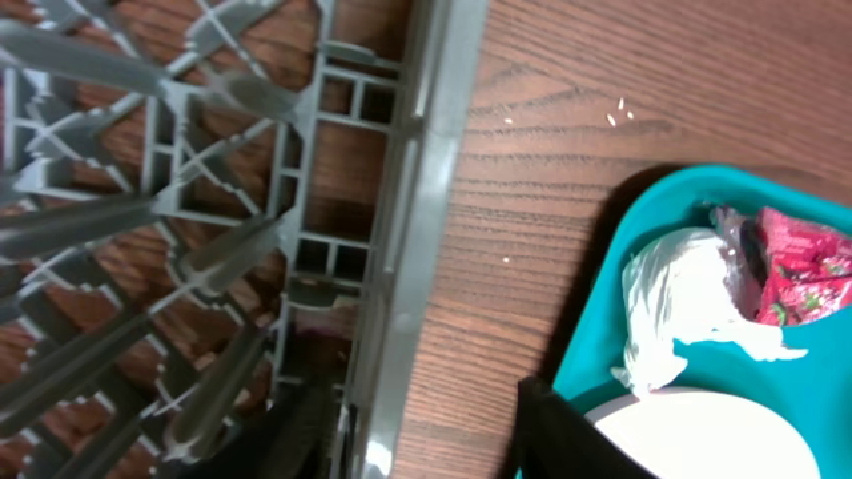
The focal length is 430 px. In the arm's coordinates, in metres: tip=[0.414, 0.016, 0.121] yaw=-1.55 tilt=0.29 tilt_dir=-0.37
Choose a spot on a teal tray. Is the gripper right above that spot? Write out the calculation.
Teal tray: at (803, 386)
Spot straight below the gripper: (414, 350)
Error right in the picture ~ 0.244 m
Error up in the picture ~ -0.080 m
Picture right, in the arm's axes = (cos(yaw), sin(yaw)) = (cos(-1.55), sin(-1.55)) = (0.021, -1.000)
Picture up, in the arm's axes = (-sin(yaw), cos(yaw)) = (1.000, 0.021)
Move = error right * picture right + error up * picture up = 0.244 * (0.021, -1.000) + (-0.080) * (1.000, 0.021) = (-0.075, -0.246) m
New position = tip + move = (0.414, 0.016) + (-0.075, -0.246) = (0.339, -0.230) m
Distance to move = sqrt((-0.075)**2 + (-0.246)**2) = 0.257 m
Lined up (within 0.02 m)? 0.257 >= 0.02, so no
